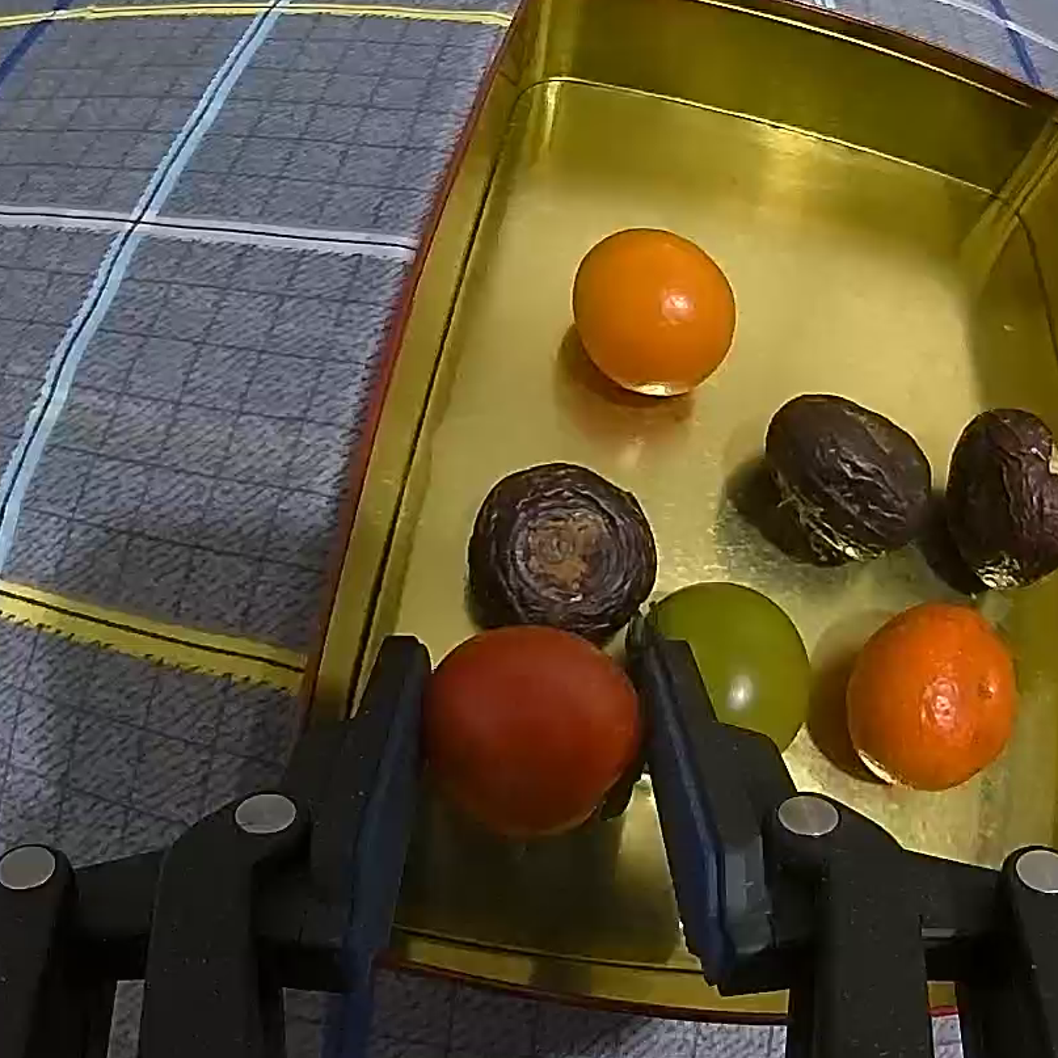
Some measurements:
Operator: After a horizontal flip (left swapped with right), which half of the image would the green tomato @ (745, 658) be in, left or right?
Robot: left
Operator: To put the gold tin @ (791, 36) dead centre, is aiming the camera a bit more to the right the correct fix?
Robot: yes
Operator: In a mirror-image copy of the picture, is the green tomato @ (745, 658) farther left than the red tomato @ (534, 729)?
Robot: yes
